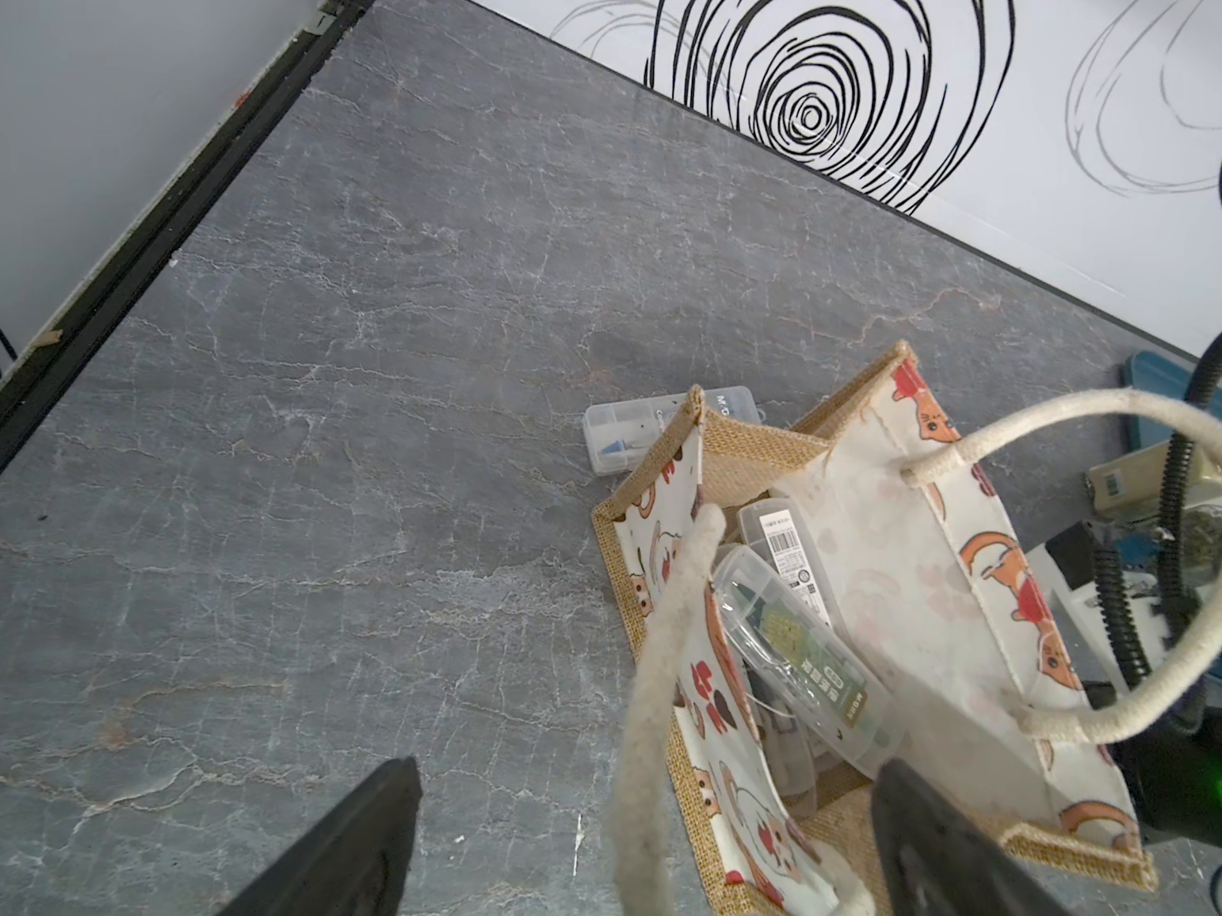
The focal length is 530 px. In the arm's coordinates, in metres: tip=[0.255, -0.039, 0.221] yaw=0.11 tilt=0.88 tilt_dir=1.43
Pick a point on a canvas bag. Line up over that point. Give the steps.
Canvas bag: pixel (938, 597)
Going straight down, the gripper lands at: (530, 727)
Gap right in the image: about 0.194 m
Gap up in the image: about 0.058 m
Image right, in the arm's axes = (cos(yaw), sin(yaw)) = (cos(0.11), sin(0.11)) = (0.994, 0.110)
Image up, in the arm's axes = (-sin(yaw), cos(yaw)) = (-0.110, 0.994)
Move = gap right * image right + gap up * image up = 0.194 * (0.994, 0.110) + 0.058 * (-0.110, 0.994) = (0.186, 0.079) m
Goal = tip + move = (0.255, -0.039) + (0.186, 0.079) = (0.441, 0.040) m
Distance to move = sqrt(0.186^2 + 0.079^2) = 0.202 m
Lined up to begin with (within 0.02 m)? 0.202 >= 0.02, so no
